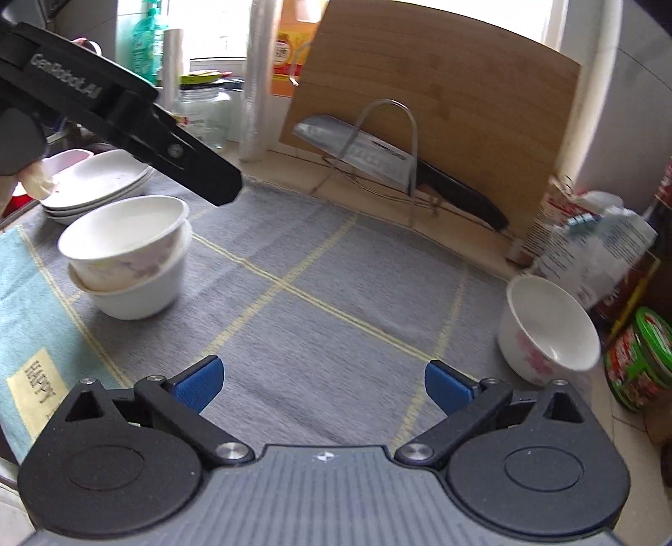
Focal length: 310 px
**Question:** Work out whether the point at x=389, y=321 or the point at x=184, y=192 is the more distant one.
**Answer:** the point at x=184, y=192

**Question:** I'm wondering how far the point at x=184, y=192 is from the point at x=389, y=321. [cm]
**Answer:** around 31.4 centimetres

**Question:** Is distance camera to the point at x=99, y=353 smaller than 36 centimetres?
**Answer:** yes

**Question:** What distance separates the point at x=508, y=103 from the camera (cm)?
**Answer:** around 26.9 centimetres

**Question:** Note to self: check how much farther the point at x=394, y=209 is from the camera than the point at x=518, y=57. [cm]
**Answer:** around 16.8 centimetres

**Question:** Is the point at x=546, y=333 less than 10 centimetres away from where the picture was taken?
**Answer:** no

